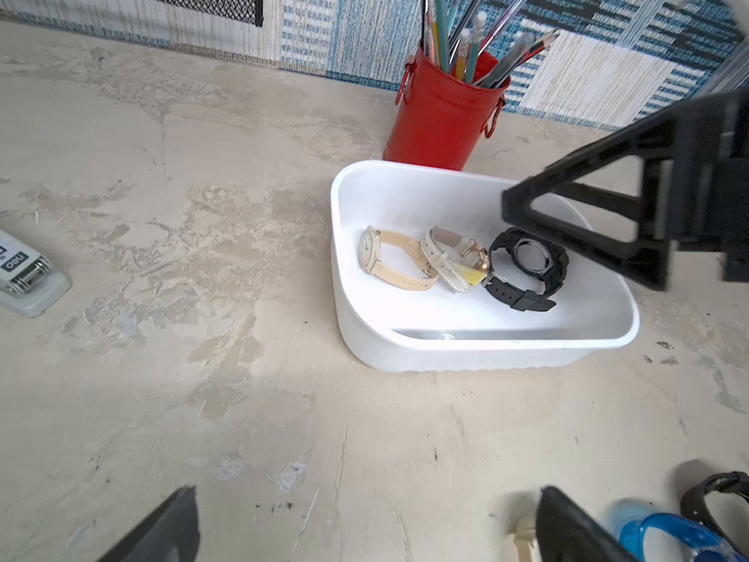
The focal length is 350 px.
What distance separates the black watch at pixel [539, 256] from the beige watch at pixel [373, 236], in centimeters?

16.7

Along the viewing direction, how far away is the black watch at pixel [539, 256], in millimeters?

342

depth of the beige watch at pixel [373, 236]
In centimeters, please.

29.9

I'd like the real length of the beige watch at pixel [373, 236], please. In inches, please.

3.1

